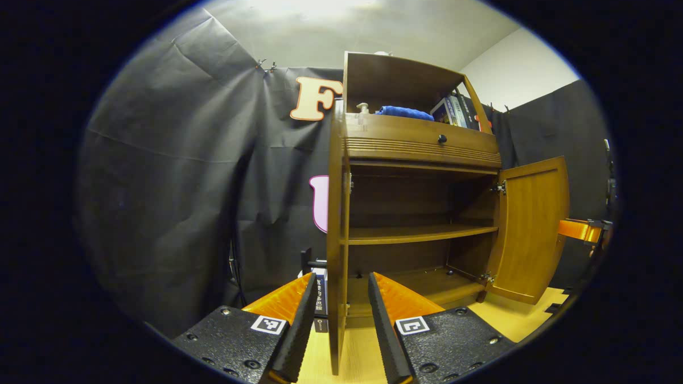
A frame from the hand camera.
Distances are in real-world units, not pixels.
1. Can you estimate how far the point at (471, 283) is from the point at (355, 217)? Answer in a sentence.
The Euclidean distance from the point at (355, 217) to the point at (471, 283) measures 61.4 centimeters.
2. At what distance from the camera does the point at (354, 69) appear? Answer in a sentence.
The camera is separated from the point at (354, 69) by 61.9 centimeters.
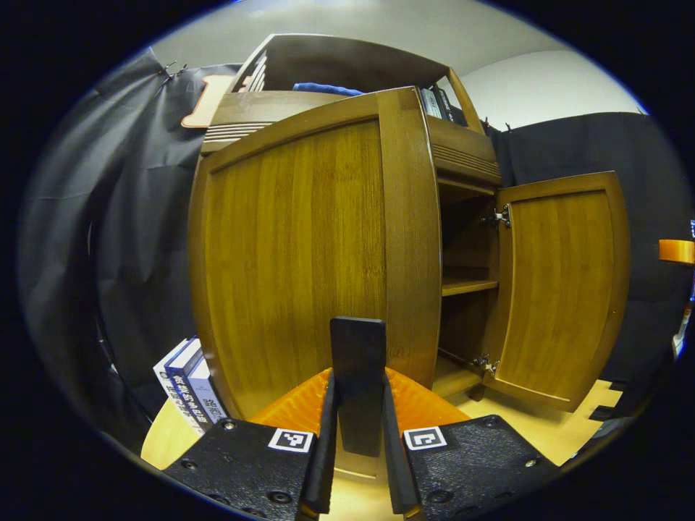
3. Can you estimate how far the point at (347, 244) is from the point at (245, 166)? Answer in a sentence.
The Euclidean distance from the point at (245, 166) to the point at (347, 244) measures 13.1 centimeters.
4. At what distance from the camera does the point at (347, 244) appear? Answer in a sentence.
The camera is separated from the point at (347, 244) by 14.3 centimeters.
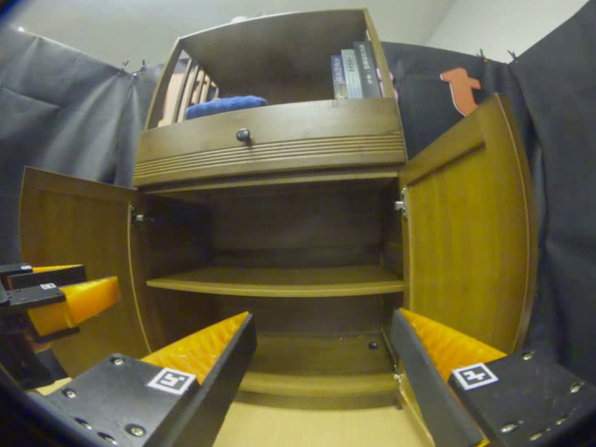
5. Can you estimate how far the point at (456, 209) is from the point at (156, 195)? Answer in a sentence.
The Euclidean distance from the point at (156, 195) to the point at (456, 209) measures 62.6 centimeters.
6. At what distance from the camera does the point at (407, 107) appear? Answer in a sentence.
The camera is separated from the point at (407, 107) by 81.4 centimeters.
